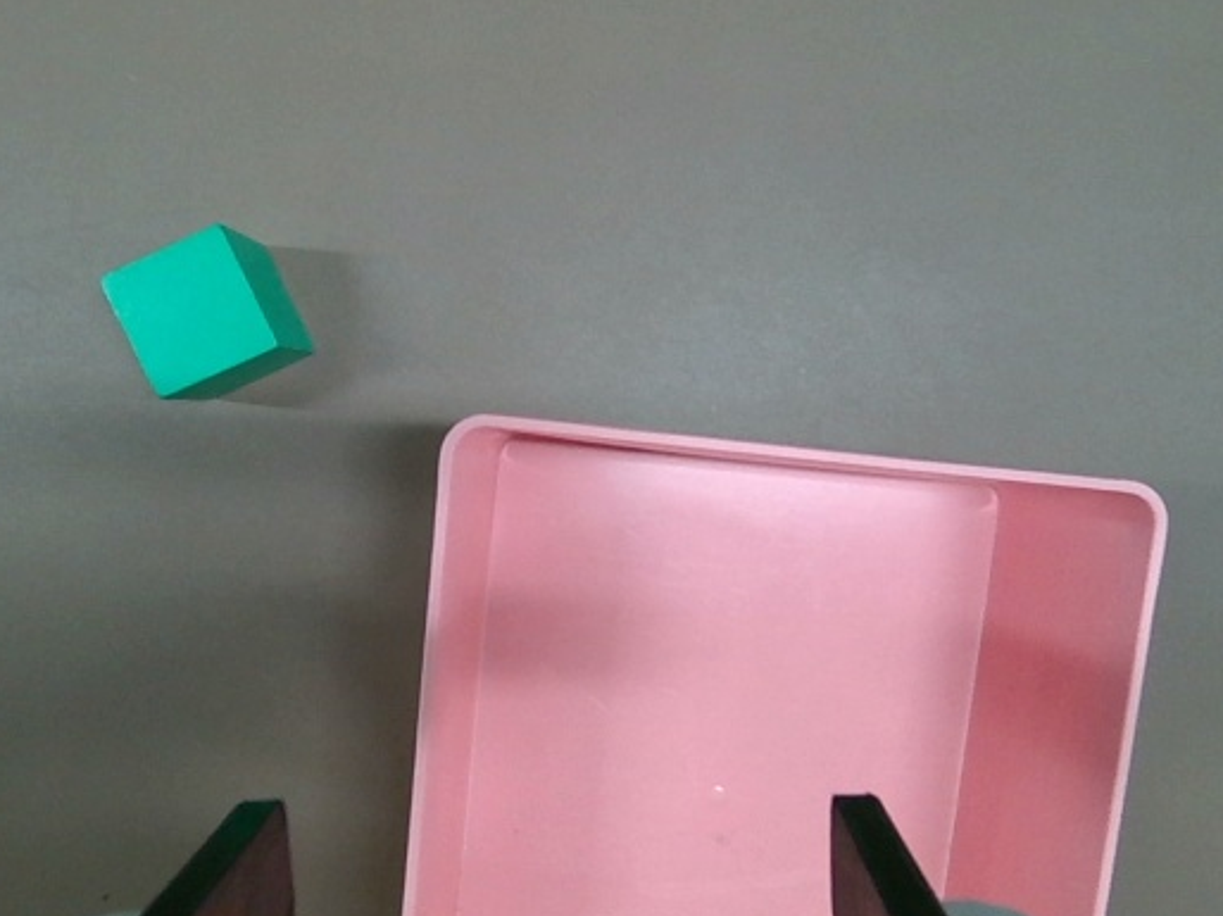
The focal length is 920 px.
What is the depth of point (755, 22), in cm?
38.0
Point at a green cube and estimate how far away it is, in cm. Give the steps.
Position in the image: (205, 312)
Edge pixels: (133, 349), (282, 279)
Size in the image = √((282 − 133)² + (349 − 279)²) = 165 px
Real size ≈ 6.2 cm
Distance from the camera = focal length × real size ÷ size in the image = 920 × 6.2 ÷ 165 = 34.6 cm
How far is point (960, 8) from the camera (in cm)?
38.4
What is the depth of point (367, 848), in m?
0.40
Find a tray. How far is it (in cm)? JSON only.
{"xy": [1090, 686], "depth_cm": 33.1}
